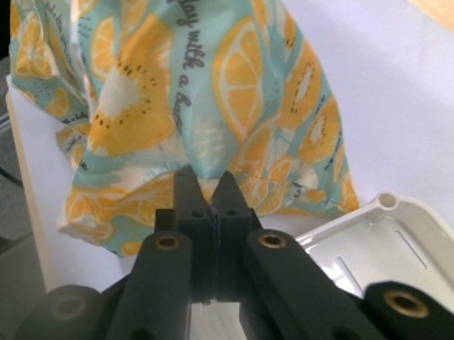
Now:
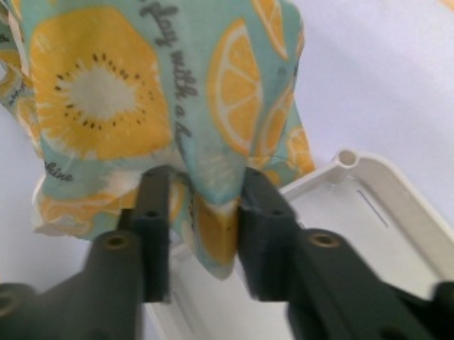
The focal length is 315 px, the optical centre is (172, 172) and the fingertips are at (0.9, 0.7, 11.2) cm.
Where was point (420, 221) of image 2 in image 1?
out of view
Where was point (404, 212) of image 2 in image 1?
[443, 254]
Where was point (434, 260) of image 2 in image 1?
out of view
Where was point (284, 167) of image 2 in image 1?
[334, 209]
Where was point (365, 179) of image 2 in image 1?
[404, 221]
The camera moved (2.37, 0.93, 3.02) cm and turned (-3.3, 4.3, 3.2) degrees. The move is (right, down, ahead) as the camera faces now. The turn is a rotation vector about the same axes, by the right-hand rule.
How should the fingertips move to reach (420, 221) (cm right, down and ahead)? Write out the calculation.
Same point in image 1: out of view, so can't triangulate
Estimated depth ≈ 22.2 cm
Right of the camera ≈ 17.7 cm
Down from the camera ≈ 3.5 cm
From the fingertips = (right, down, depth) - fingertips = (17.7, 3.5, 22.2) - (0.9, 0.7, 11.2) = (16.8, 2.8, 11.0) cm
Is that point where the fingertips would close? no
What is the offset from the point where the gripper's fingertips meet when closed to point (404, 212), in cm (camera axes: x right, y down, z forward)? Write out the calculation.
Same point in image 1: (443, 254)
Lens distortion: small
Corrected for the turn = (443, 254) rotated by (3.3, -4.3, -3.2) degrees = (405, 217)
Disparity in y = 217 - 212 = 5 px, too small to triangulate
Estimated depth ≈ 23.2 cm
Right of the camera ≈ 17.3 cm
Down from the camera ≈ 3.0 cm
From the fingertips = (right, down, depth) - fingertips = (17.3, 3.0, 23.2) - (0.9, 0.7, 11.2) = (16.4, 2.3, 12.0) cm
Is that point where the fingertips would close? no
